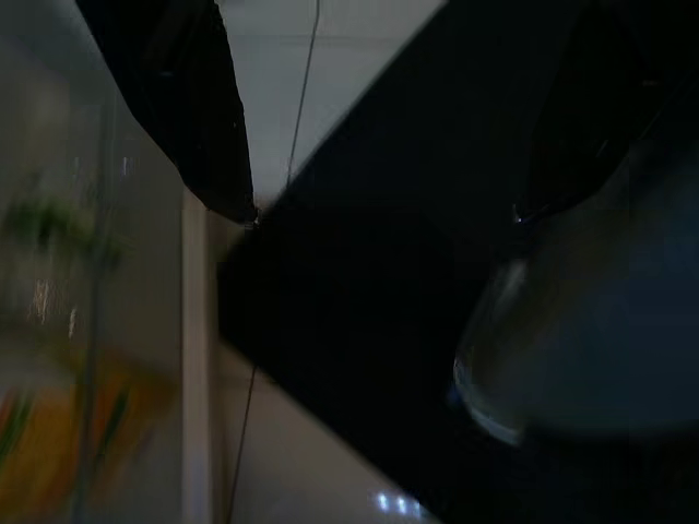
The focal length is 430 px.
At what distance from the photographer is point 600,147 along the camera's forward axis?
0.269 feet

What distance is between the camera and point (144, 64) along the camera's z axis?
66 mm

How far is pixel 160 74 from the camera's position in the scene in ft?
0.220

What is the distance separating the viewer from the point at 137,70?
6.7cm

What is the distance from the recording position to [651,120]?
73 mm

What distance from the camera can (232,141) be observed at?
3.65 inches
